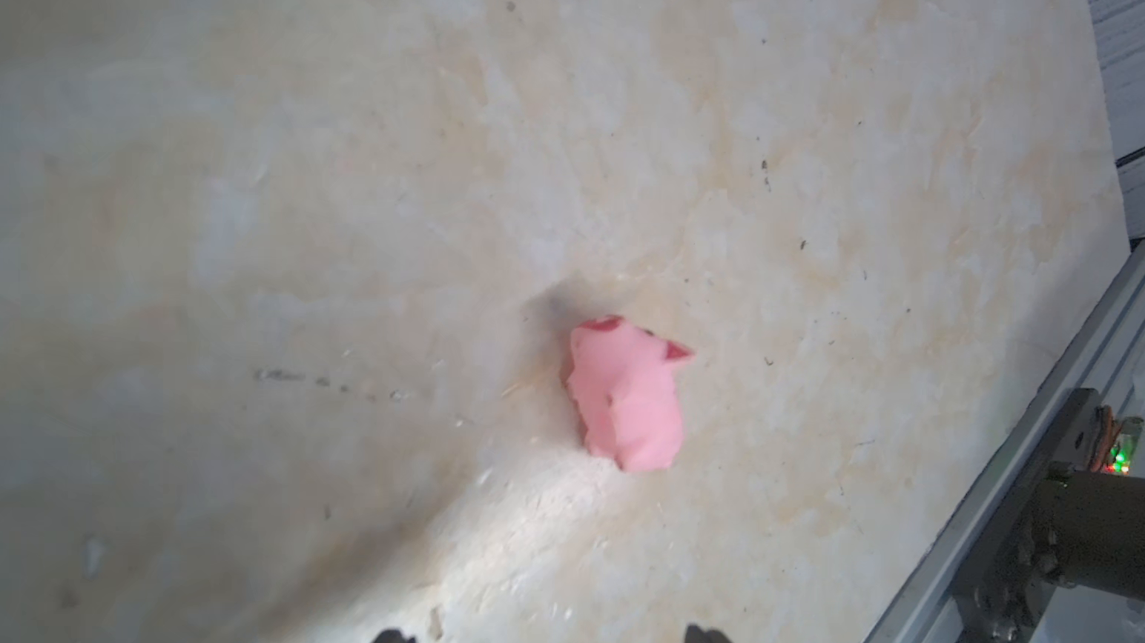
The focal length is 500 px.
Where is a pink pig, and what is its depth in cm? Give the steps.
Location: (625, 361)
Edges: (617, 464), (634, 325)
Span in pixels = √((634 − 617)² + (464 − 325)²) = 140 px
Real span ≈ 3.7 cm
Depth = focal length × real span / span in pixels = 500 × 3.7 / 140 = 13.2 cm
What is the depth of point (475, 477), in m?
0.14
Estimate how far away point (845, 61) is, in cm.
22.4
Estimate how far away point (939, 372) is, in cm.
26.2
